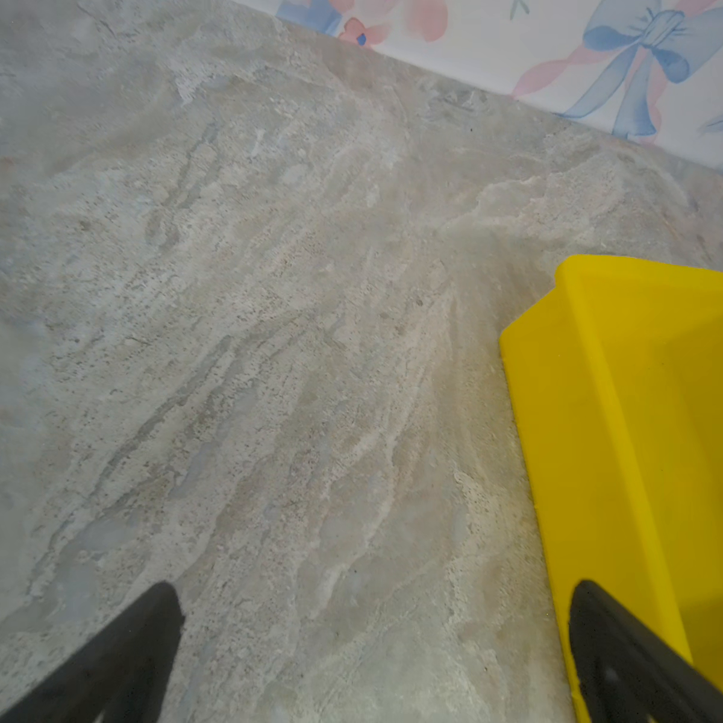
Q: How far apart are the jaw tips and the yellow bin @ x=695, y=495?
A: Approximately 29 centimetres
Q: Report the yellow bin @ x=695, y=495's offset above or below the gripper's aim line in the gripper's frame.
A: 11 centimetres down
